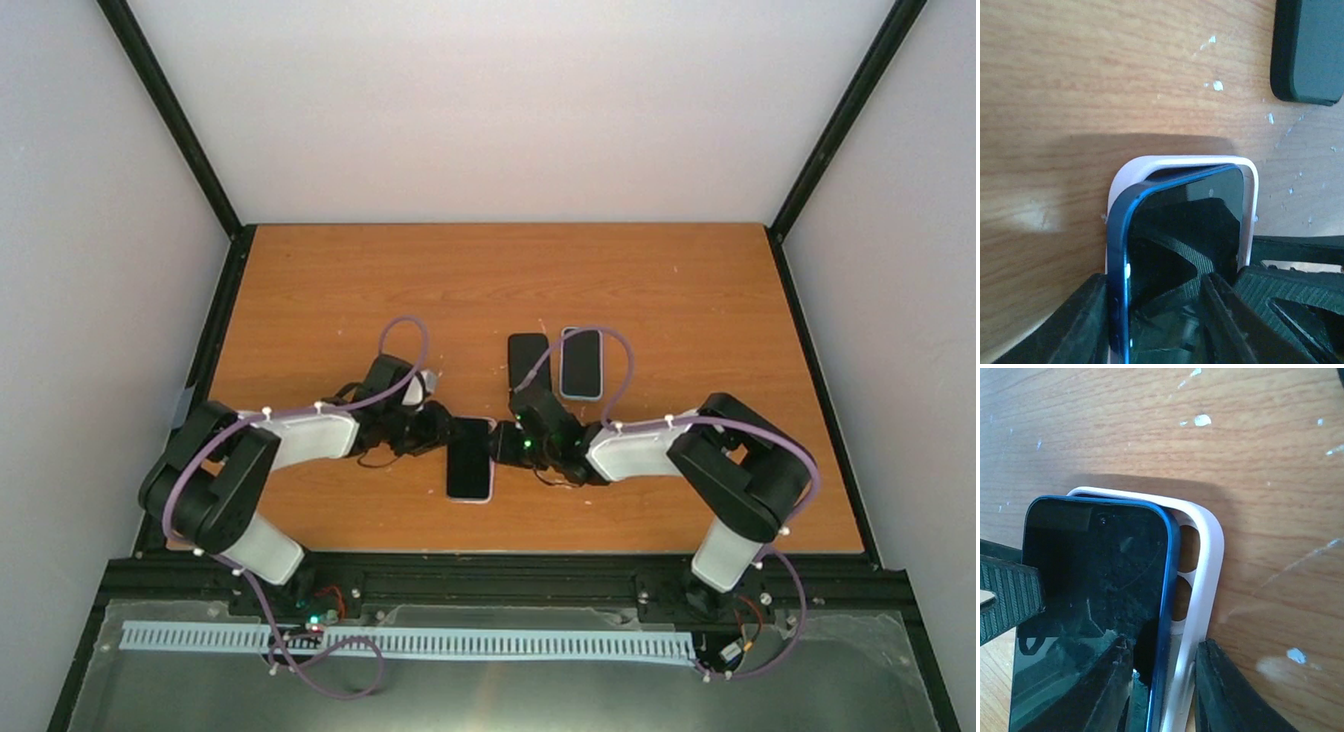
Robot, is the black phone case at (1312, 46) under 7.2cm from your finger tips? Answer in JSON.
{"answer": false}
